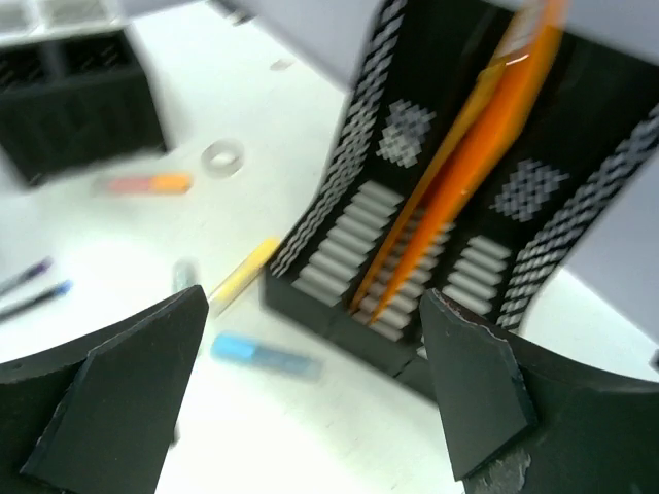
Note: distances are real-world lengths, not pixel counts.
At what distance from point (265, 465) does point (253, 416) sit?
0.153ft

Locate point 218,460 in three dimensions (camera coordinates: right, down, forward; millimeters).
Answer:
(-104, 195, 376)

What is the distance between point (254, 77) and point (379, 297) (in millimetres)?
458

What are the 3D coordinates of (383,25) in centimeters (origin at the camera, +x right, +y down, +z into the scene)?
(5.0, -21.2, 37.2)

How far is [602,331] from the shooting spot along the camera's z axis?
0.502 meters

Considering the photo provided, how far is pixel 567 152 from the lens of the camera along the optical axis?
42.9 centimetres

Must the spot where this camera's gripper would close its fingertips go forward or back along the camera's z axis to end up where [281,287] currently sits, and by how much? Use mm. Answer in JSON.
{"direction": "forward", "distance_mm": 261}

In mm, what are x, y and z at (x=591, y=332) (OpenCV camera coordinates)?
(328, 100, 500)

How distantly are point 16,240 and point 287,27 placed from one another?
58.3cm

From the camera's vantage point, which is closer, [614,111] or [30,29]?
[614,111]

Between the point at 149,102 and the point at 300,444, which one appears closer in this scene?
the point at 300,444

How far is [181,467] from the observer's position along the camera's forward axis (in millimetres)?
369

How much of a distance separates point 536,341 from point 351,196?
299mm

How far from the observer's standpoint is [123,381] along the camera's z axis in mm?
91

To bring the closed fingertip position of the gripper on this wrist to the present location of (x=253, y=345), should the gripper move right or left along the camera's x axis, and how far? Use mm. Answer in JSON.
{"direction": "left", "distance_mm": 74}

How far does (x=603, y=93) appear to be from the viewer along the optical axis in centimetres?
37.1

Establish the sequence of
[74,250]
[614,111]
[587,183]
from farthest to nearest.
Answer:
1. [74,250]
2. [587,183]
3. [614,111]

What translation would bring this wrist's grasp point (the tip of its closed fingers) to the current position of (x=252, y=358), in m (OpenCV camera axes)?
(-0.074, 0.094, 0.272)

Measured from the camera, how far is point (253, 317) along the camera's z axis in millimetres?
458

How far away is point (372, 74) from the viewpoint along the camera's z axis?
0.410m

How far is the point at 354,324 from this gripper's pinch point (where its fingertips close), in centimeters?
24.9

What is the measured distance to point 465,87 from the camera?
41.8cm

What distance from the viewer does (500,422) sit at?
3.30 inches

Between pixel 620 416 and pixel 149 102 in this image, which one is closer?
pixel 620 416

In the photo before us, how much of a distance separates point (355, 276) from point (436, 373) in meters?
0.363

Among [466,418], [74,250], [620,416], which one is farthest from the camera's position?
[74,250]

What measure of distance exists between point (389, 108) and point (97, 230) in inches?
15.37
